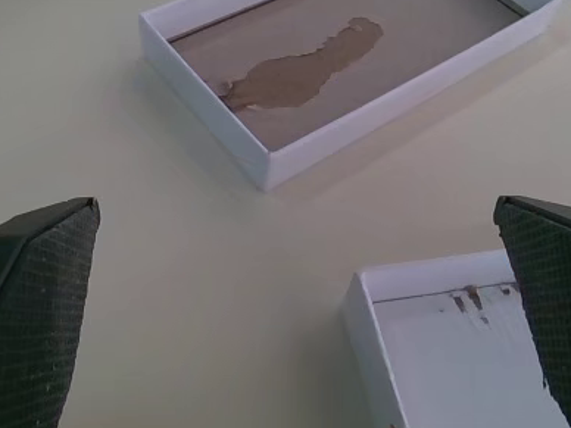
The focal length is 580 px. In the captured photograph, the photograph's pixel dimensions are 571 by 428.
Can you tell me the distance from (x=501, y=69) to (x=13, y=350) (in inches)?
10.47

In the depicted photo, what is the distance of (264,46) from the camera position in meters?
0.266

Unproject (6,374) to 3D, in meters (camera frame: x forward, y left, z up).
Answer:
(0.064, 0.031, -0.018)

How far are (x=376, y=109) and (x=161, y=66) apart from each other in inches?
3.66

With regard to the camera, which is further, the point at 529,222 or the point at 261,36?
the point at 261,36

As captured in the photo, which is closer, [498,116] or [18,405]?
[18,405]

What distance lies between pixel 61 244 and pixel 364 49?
0.716ft

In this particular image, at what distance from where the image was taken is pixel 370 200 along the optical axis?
0.735 ft

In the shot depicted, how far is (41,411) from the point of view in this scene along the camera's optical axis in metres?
0.073

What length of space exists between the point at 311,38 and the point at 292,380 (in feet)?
0.536

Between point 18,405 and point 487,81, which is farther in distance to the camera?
point 487,81

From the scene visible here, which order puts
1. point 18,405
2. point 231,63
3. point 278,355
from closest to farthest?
point 18,405
point 278,355
point 231,63

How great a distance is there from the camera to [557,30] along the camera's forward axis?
303 millimetres

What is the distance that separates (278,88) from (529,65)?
0.127 metres

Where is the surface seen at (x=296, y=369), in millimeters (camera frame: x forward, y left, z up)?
(183, -3, -48)

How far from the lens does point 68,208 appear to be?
9.1cm

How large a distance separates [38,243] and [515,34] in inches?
10.33

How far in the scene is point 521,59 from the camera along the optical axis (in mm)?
286

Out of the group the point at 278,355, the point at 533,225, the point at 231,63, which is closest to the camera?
the point at 533,225

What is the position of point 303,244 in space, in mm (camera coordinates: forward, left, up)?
(210, -6, -11)

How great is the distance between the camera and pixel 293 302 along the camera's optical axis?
0.644 ft

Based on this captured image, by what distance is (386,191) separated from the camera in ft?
0.746

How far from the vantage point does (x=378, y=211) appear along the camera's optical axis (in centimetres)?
22.2
